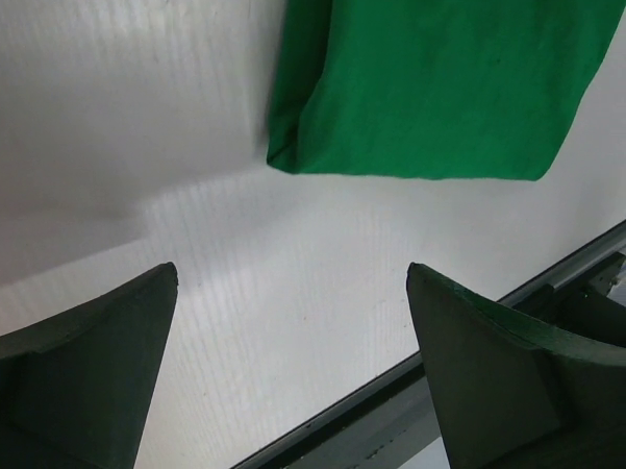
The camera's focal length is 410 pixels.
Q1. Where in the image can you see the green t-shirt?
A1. <439, 73>

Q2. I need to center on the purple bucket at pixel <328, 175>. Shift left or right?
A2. No purple bucket in view.

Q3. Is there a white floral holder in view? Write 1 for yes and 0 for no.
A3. 0

